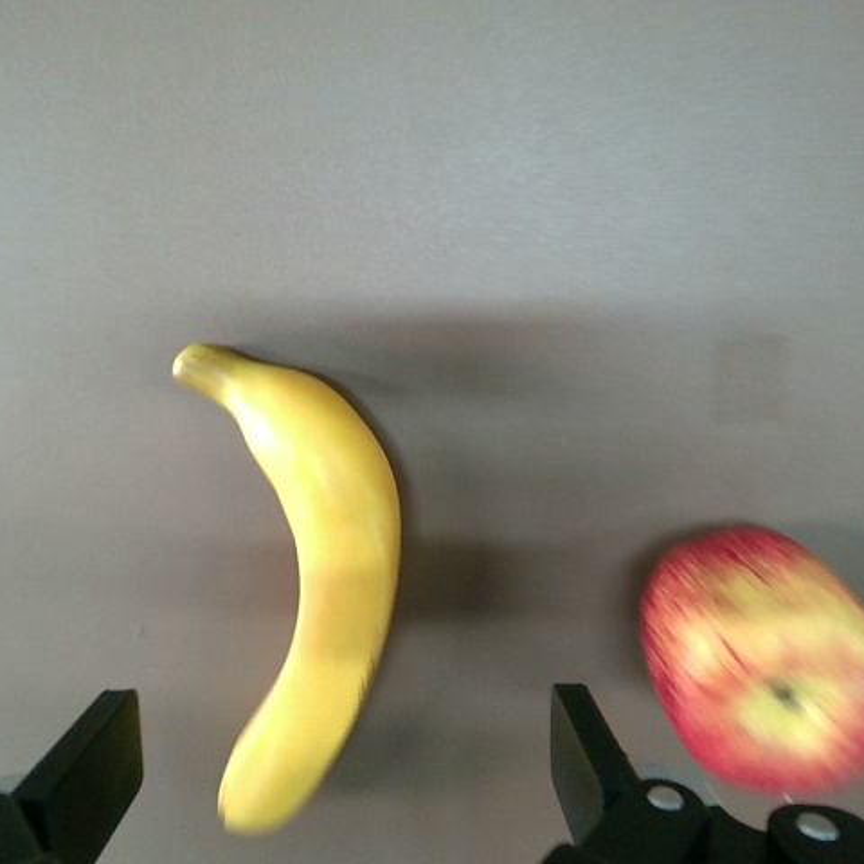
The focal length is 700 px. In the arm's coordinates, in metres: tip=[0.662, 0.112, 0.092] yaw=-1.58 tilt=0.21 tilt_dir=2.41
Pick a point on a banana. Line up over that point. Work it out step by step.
Banana: pixel (323, 459)
Where the gripper would land: (395, 565)
Error right in the picture ≈ -0.023 m
Error up in the picture ≈ 0.039 m
Picture right, in the arm's axes = (cos(yaw), sin(yaw)) = (cos(-1.58), sin(-1.58)) = (-0.009, -1.000)
Picture up, in the arm's axes = (-sin(yaw), cos(yaw)) = (1.000, -0.009)
Move = error right × picture right + error up × picture up = -0.023 × (-0.009, -1.000) + 0.039 × (1.000, -0.009) = (0.039, 0.023) m
Goal = tip + move = (0.662, 0.112) + (0.039, 0.023) = (0.701, 0.135) m
Length of the move = √(0.039² + 0.023²) = 0.045 m
Already lined up (within 0.02 m)? 0.045 ≥ 0.02, so no
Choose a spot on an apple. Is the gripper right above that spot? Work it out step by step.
Apple: pixel (774, 670)
Where the gripper would land: (395, 565)
Error right in the picture ≈ 0.112 m
Error up in the picture ≈ -0.013 m
Picture right, in the arm's axes = (cos(yaw), sin(yaw)) = (cos(-1.58), sin(-1.58)) = (-0.009, -1.000)
Picture up, in the arm's axes = (-sin(yaw), cos(yaw)) = (1.000, -0.009)
Move = error right × picture right + error up × picture up = 0.112 × (-0.009, -1.000) + (-0.013) × (1.000, -0.009) = (-0.014, -0.112) m
Goal = tip + move = (0.662, 0.112) + (-0.014, -0.112) = (0.648, 0.000) m
Length of the move = √((-0.014)² + (-0.112)²) = 0.113 m
Lined up (within 0.02 m)? 0.113 ≥ 0.02, so no
